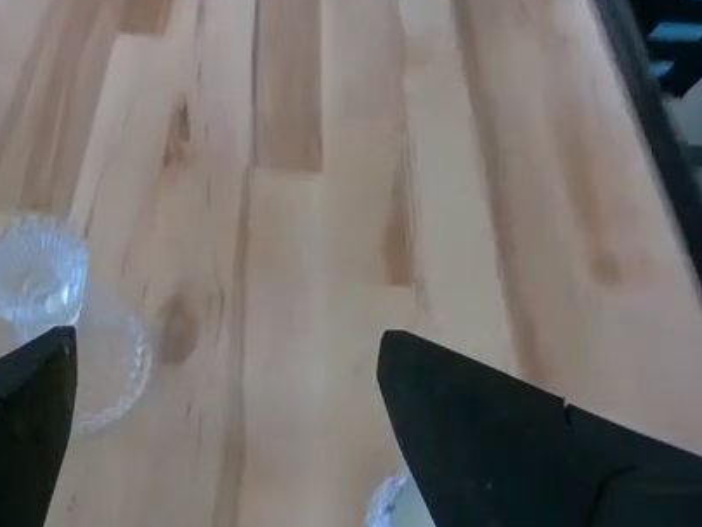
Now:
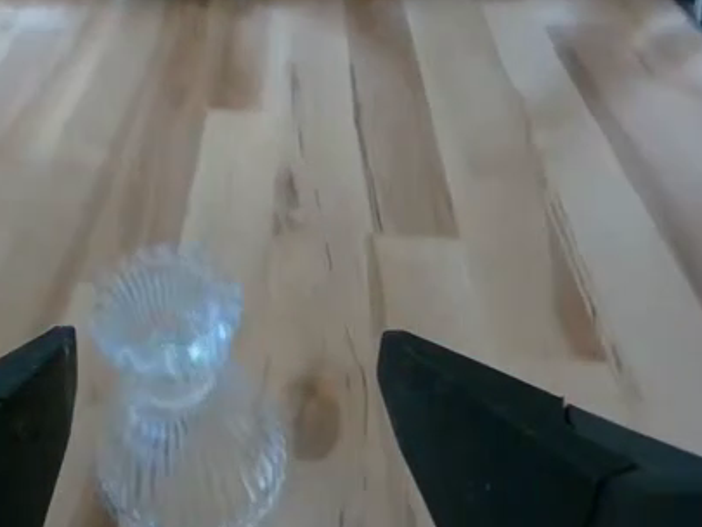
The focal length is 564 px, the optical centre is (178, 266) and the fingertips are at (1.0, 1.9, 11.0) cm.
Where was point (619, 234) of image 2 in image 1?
[452, 175]
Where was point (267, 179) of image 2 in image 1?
[164, 111]
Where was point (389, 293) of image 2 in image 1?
[253, 225]
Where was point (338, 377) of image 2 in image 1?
[202, 297]
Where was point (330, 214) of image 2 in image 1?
[215, 148]
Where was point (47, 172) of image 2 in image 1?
out of view
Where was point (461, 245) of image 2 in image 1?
[321, 180]
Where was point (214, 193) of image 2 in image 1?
[114, 124]
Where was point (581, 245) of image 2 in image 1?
[419, 184]
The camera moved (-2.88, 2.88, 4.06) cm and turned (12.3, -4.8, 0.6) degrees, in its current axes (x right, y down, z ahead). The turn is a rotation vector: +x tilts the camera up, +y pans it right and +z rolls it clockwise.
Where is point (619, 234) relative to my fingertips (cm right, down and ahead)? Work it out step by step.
In image 1: (452, 175)
Lens distortion: small
Without the rotation = (452, 175) rotated by (-12.3, 4.8, -0.6) degrees = (509, 292)
Disparity in x = 509 − 619 = -110 px
Pixels from centre = 509 − 178 = 331 px
Depth = (focal length × move right − pixels from centre × move ahead) ÷ disparity = (564 × (-2.88) − 331 × 4.06) ÷ (-110) = (-1624.32 − 1343.86) ÷ (-110) = -2968.18 ÷ (-110) = 27.0 cm
Right of the camera ≈ 21.5 cm
Down from the camera ≈ -1.6 cm
From the fingertips = (right, down, depth) − fingertips = (21.5, -1.6, 27.0) − (1.0, 1.9, 11.0) = (20.5, -3.5, 16.0) cm
Between the fingers? no
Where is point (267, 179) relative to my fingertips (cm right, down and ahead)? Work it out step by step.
In image 1: (164, 111)
Lens distortion: small
Without the rotation = (164, 111) rotated by (-12.3, 4.8, -0.6) degrees = (210, 236)
Disparity in x = 210 − 267 = -57 px
Pixels from centre = 210 − 178 = 32 px
Depth = (focal length × move right − pixels from centre × move ahead) ÷ disparity = (564 × (-2.88) − 32 × 4.06) ÷ (-57) = (-1624.32 − 129.92) ÷ (-57) = -1754.24 ÷ (-57) = 30.8 cm
Right of the camera = (x − centre x) × depth ÷ focal length = (267 − 178) × 30.8 ÷ 564 = 4.9 cm
Down from the camera = (y − centre y) × depth ÷ focal length = (179 − 266) × 30.8 ÷ 564 = -4.8 cm
From the fingertips = (right, down, depth) − fingertips = (4.9, -4.8, 30.8) − (1.0, 1.9, 11.0) = (3.9, -6.7, 19.8) cm
Between the fingers? no
